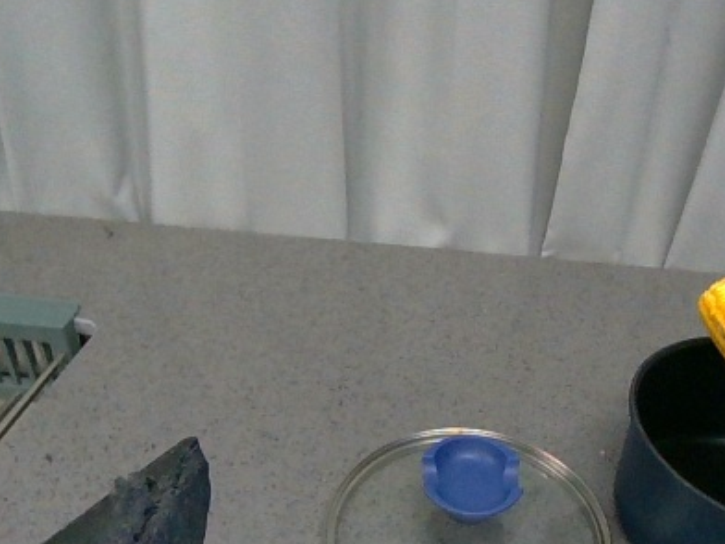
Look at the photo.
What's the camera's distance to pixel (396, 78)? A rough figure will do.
About 68 cm.
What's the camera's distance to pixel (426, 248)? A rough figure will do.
About 75 cm.
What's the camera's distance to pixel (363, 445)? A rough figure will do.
About 50 cm.
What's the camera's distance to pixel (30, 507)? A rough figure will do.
About 46 cm.
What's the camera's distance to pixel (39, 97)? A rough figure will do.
About 74 cm.
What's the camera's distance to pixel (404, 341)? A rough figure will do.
About 61 cm.
